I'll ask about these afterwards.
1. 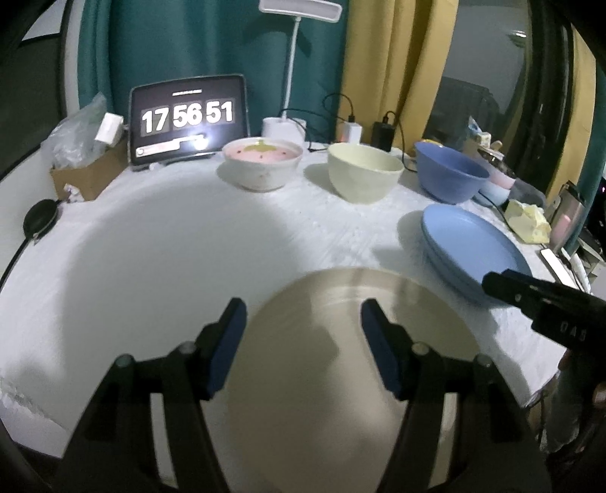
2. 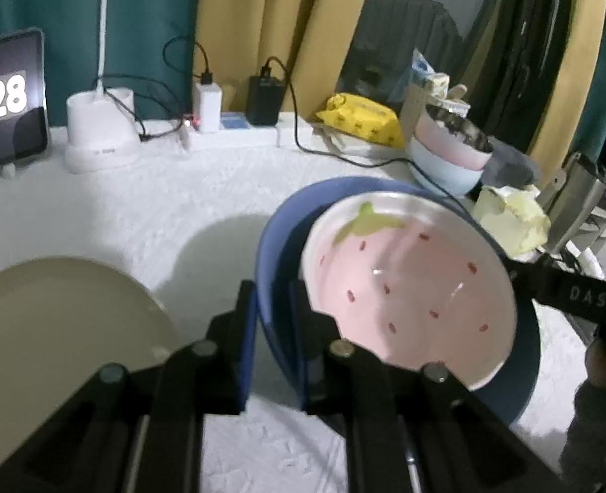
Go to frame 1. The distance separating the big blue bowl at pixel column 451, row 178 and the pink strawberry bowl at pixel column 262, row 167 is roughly 30.4 cm.
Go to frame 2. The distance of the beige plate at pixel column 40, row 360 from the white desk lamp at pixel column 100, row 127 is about 28.2 cm.
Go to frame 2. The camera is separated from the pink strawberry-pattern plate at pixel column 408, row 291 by 18.7 cm.
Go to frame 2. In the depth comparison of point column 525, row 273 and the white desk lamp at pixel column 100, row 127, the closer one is point column 525, row 273.
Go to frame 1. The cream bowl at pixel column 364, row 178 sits 29.2 cm from the camera.
